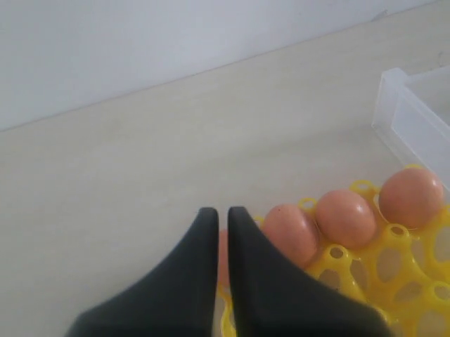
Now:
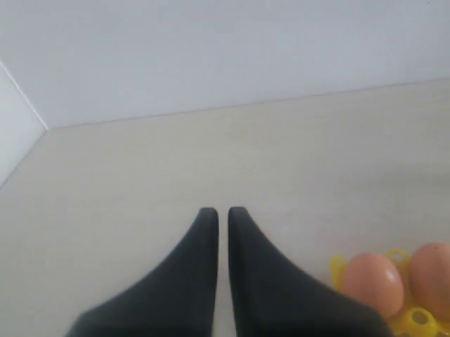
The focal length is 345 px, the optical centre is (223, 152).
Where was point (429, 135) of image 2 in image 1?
[281, 101]
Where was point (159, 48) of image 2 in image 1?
out of view
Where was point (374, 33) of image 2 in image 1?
[218, 10]
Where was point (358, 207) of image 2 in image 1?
[229, 182]
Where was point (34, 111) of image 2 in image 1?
out of view
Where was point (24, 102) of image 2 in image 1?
out of view
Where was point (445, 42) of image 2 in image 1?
[282, 11]
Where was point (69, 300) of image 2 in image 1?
out of view
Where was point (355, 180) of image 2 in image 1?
[224, 156]
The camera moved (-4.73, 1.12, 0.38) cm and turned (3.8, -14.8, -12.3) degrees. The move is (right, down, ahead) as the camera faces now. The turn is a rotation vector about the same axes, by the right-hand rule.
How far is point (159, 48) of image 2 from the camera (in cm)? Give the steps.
Same point in image 1: out of view, so can't triangulate
Depth by eye ≈ 52.7 cm
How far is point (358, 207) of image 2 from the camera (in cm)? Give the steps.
Same point in image 1: (229, 182)
Lens distortion: small
Corrected for the turn = (229, 182) rotated by (-3.8, 14.8, 12.3) degrees = (311, 217)
Parallax in x = 311 - 358 = -47 px
Pixels from centre = 311 - 223 = 88 px
Depth = (focal length · move right - pixels from centre · move ahead) / parallax = (345 · (-4.73) - 88 · 0.38) / (-47) = (-1631.85 - 33.44) / (-47) = -1665.29 / (-47) = 35.4 cm
